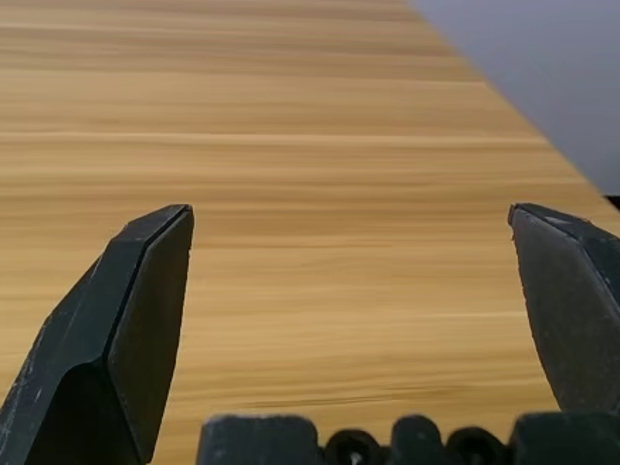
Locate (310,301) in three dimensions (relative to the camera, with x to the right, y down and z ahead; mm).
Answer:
(0, 37, 310)

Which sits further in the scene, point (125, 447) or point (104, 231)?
point (104, 231)

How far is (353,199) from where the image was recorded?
1.316 ft

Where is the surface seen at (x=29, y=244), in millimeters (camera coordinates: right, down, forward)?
(-167, 7, 326)

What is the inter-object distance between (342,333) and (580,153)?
1.472 meters

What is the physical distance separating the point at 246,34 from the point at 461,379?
1.848 feet

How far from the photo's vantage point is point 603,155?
1566 millimetres

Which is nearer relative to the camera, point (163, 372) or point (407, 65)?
point (163, 372)

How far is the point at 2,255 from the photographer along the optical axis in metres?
0.316

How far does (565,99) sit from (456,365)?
53.17 inches

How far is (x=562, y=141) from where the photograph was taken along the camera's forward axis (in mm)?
1501

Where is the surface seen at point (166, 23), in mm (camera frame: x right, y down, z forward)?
(-189, -277, 717)

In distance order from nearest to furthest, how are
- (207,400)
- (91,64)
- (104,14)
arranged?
1. (207,400)
2. (91,64)
3. (104,14)

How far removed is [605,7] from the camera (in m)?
1.310

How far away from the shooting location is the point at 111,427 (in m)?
0.082

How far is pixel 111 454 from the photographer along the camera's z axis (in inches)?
3.34

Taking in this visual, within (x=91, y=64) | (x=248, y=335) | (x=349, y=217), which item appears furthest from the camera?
(x=91, y=64)

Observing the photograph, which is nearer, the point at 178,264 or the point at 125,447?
the point at 125,447

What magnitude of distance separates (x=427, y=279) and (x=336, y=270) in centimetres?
5.4

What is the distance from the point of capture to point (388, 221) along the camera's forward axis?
38.2cm

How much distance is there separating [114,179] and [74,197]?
0.033 metres

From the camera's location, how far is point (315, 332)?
0.956 feet

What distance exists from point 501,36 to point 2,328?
4.202 feet
